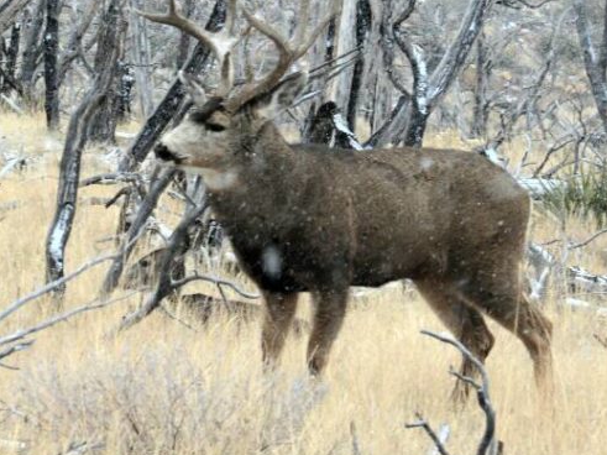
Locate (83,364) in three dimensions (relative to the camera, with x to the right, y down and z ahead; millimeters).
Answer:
(-849, 527, 10945)

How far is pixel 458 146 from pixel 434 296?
69.3 ft

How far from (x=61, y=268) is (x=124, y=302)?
645 millimetres

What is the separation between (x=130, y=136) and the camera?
34229mm

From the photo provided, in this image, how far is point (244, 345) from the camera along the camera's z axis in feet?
45.8

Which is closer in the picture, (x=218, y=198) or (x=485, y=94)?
(x=218, y=198)

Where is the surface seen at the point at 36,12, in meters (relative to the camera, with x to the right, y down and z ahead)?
(-3.85, -3.09, 40.87)

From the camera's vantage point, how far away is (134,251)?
58.7ft

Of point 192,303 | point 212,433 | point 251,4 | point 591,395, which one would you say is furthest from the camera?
point 251,4

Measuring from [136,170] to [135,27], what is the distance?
18.3 feet

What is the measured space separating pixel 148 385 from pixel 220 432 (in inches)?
14.5

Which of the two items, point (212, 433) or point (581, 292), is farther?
point (581, 292)

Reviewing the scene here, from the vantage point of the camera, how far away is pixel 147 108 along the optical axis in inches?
988

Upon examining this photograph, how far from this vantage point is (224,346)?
522 inches

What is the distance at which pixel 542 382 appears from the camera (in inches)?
499

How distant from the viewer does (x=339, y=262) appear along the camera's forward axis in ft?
42.6

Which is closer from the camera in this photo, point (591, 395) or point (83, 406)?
point (83, 406)

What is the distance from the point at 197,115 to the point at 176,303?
96.3 inches

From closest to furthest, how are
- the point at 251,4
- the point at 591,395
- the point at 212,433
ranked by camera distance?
the point at 212,433 → the point at 591,395 → the point at 251,4

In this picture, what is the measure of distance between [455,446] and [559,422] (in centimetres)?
91

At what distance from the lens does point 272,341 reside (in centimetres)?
1296

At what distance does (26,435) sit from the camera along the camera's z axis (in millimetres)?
9905

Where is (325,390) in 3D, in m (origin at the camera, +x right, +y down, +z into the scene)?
(0.09, 0.64, 11.26)
